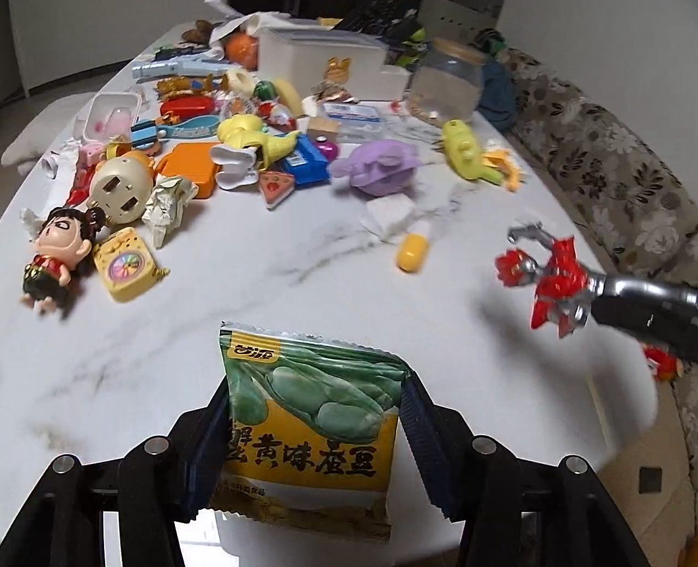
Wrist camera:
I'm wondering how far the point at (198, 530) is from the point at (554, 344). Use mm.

about 329 mm

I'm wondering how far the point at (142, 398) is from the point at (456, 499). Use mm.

about 201 mm

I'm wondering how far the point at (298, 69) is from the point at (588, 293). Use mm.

about 456 mm

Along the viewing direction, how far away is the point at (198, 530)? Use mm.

about 141 mm

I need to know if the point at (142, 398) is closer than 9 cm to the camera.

no

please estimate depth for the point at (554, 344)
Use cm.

about 27.8 cm

